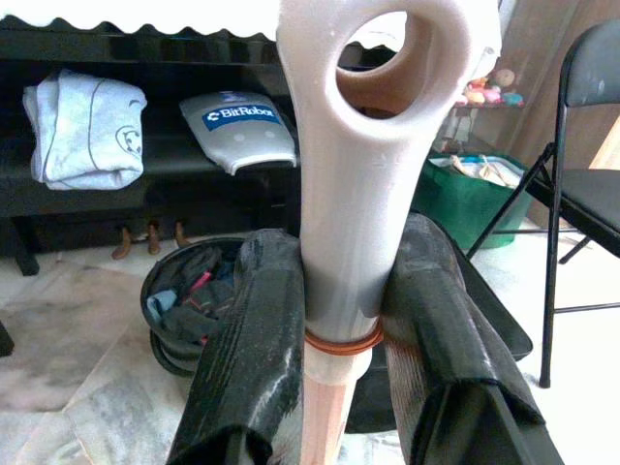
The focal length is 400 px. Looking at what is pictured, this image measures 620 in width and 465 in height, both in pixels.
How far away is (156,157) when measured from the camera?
665 mm

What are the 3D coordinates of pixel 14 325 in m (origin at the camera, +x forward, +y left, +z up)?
(0.881, 0.684, -0.221)

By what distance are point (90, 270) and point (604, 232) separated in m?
1.23

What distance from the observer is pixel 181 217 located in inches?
42.95

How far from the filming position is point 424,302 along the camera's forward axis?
71mm

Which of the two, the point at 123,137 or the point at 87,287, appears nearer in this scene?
the point at 123,137

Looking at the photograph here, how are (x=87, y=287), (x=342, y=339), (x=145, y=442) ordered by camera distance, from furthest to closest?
(x=87, y=287) → (x=145, y=442) → (x=342, y=339)

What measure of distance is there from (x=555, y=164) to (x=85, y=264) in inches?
47.35

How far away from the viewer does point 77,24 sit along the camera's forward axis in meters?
0.55

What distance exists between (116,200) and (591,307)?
105.3cm

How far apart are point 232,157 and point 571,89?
2.449ft

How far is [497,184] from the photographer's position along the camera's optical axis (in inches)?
46.29

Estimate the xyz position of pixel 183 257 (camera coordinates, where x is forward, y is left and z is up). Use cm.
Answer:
(72.8, 24.4, -5.2)

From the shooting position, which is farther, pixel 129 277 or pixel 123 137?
pixel 129 277

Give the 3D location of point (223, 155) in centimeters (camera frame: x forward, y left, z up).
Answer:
(66.9, 15.5, 12.7)

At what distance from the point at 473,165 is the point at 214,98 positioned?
90.3 centimetres

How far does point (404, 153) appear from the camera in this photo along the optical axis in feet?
0.21

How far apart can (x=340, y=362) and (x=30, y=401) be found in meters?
0.92

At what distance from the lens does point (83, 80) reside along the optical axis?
64.2 centimetres

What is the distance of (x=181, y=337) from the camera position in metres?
0.61

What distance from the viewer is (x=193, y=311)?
2.093 feet

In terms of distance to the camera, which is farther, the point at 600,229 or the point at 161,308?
the point at 600,229

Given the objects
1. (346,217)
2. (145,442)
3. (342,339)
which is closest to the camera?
(346,217)
